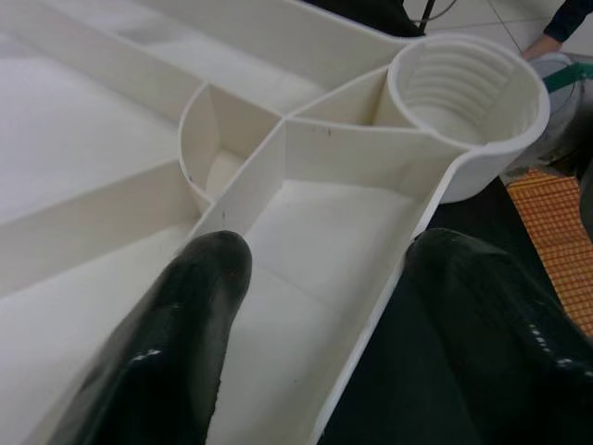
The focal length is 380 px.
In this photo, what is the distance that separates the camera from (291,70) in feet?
0.663

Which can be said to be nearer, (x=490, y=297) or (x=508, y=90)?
(x=490, y=297)

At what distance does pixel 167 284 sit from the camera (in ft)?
0.224

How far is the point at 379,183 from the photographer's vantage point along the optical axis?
0.496 feet

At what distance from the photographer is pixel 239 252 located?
0.095m

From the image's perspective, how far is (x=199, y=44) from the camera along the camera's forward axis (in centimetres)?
21.0

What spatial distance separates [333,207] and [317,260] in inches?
0.96

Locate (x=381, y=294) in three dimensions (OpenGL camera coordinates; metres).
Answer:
(0.023, -0.021, -0.105)

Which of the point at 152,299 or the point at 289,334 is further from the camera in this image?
the point at 289,334

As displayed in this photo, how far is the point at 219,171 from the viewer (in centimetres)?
16.0

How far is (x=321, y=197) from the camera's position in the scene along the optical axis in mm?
155

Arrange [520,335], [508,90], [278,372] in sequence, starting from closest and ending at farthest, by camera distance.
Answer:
[520,335] < [278,372] < [508,90]

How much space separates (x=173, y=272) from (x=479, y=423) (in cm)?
6.4

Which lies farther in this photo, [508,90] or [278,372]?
[508,90]

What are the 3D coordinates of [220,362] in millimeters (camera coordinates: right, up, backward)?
(-17, -30, -80)

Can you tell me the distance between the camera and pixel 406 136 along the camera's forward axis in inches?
5.34

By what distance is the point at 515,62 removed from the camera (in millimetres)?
162

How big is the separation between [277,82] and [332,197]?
7.8 cm

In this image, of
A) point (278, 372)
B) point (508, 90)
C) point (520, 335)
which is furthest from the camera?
point (508, 90)

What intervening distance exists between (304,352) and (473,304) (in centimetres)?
6.2

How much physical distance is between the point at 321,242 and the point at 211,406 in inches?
3.30

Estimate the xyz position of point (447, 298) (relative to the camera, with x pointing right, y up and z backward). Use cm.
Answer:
(3.1, -1.6, -7.8)
